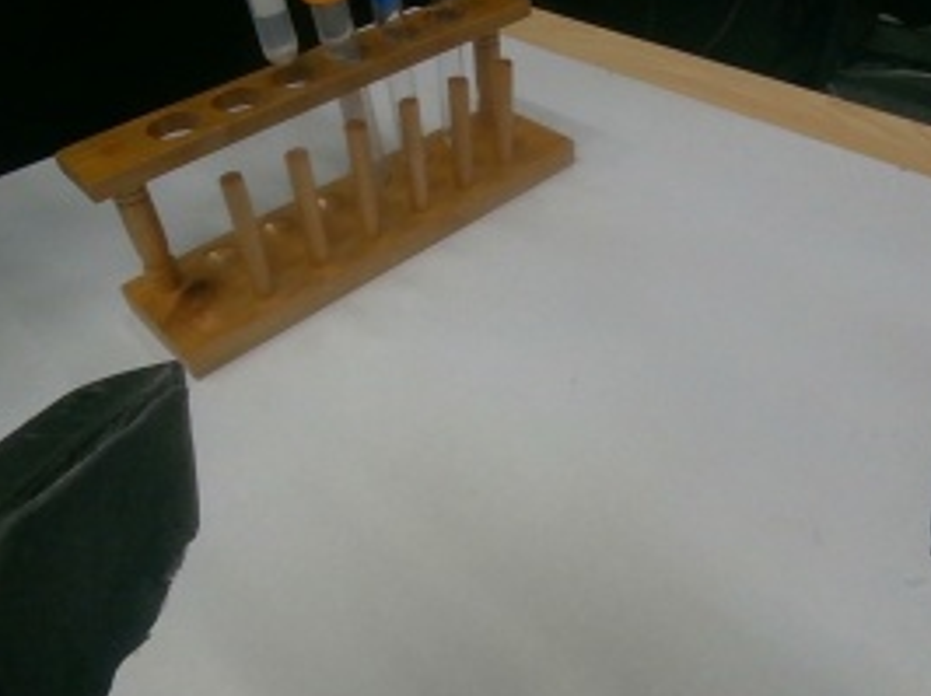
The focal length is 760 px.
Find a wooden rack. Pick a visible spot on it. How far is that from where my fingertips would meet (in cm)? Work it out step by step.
Where the fingertips would meet: pixel (545, 393), depth ≈ 11.2 cm
Wooden rack: pixel (222, 295), depth ≈ 34.0 cm
Ahead = object depth − fingertip depth = 34.0 − 11.2 = 22.8 cm
Right of the fingertips ≈ -12.7 cm
Down from the fingertips ≈ -3.0 cm
Straight-line distance = √(ahead² + right² + down²) = √(22.8² + (-12.7)² + (-3.0)²) = 26.3 cm
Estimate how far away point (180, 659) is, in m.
0.236
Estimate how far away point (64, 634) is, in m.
0.063
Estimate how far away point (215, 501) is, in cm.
27.8
